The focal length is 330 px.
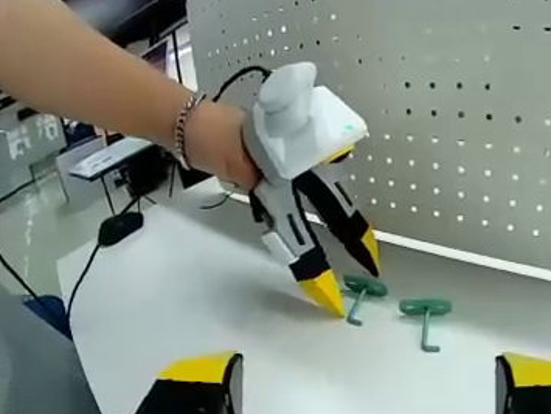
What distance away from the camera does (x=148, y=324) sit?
0.328m

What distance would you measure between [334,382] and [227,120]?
8.59 inches

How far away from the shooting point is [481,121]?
0.229 meters

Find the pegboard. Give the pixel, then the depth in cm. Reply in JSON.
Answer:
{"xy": [547, 87], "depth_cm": 17.3}

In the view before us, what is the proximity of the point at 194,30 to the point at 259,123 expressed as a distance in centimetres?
38.5

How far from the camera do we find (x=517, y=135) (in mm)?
208

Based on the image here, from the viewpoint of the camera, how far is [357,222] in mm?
305

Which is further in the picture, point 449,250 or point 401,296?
point 449,250

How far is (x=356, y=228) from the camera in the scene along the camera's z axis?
0.303 meters

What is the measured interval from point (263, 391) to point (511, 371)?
0.195 m

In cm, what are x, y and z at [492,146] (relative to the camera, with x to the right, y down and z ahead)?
(18.0, -5.3, 23.0)

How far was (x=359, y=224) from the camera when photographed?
30.6 centimetres

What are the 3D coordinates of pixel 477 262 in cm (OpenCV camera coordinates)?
(20.2, 5.9, 28.5)

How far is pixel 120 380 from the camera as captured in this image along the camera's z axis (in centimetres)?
25.8

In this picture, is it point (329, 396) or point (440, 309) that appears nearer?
point (329, 396)

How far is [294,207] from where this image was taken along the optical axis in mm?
263

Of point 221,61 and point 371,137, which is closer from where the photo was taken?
point 371,137

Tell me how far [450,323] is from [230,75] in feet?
1.423
